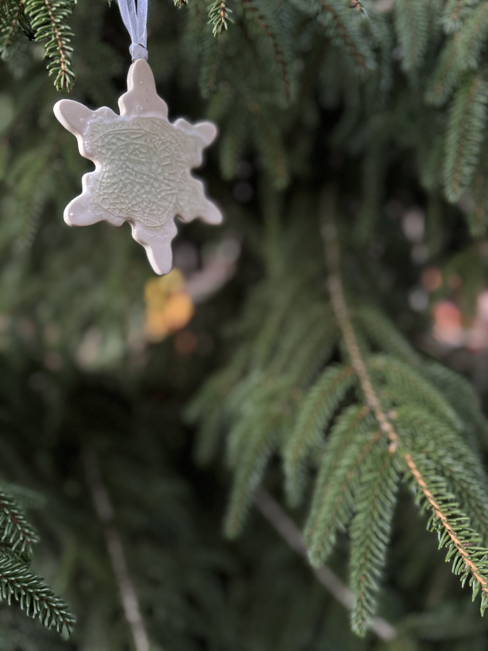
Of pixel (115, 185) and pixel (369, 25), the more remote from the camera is pixel (369, 25).
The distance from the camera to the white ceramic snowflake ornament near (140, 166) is 264 mm.
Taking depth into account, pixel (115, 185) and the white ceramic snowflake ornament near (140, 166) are 13 mm apart.
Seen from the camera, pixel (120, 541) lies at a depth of 389 mm.
